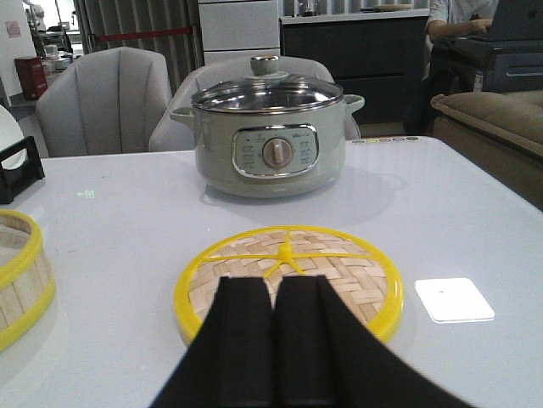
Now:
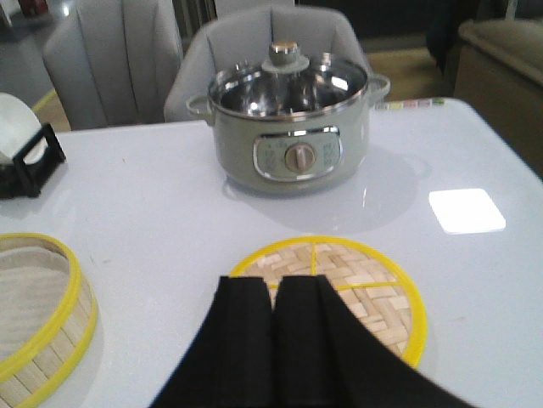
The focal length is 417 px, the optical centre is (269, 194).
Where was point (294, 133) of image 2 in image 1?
[272, 127]
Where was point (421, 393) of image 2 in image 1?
on the gripper
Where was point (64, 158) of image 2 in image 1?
[42, 176]
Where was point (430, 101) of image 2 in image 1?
[404, 138]
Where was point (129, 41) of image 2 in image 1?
[122, 99]
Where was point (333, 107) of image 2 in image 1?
[308, 104]
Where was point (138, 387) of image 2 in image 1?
[90, 353]
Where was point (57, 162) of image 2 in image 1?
[35, 179]
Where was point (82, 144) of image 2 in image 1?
[63, 166]
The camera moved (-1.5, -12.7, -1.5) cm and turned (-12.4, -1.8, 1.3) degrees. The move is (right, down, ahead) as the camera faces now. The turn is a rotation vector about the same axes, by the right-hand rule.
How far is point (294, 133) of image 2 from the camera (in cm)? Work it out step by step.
Match in image 1: (272, 127)
Lens distortion: small
Corrected for the turn = (272, 127) rotated by (12.4, 1.8, -1.3) degrees = (283, 29)
Disparity in y = 29 - 133 = -104 px
Pixels from centre = 29 - 194 = -165 px
Depth = (focal length × move down - pixels from centre × move ahead) / disparity = (417 × (-12.7) - (-165) × (-1.5)) / (-104) = (-5295.9 - 247.5) / (-104) = -5543.4 / (-104) = 53.3 cm
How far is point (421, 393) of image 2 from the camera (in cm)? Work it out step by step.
Match in image 1: it moves with the camera, so can't triangulate
Depth ≈ 6.9 cm
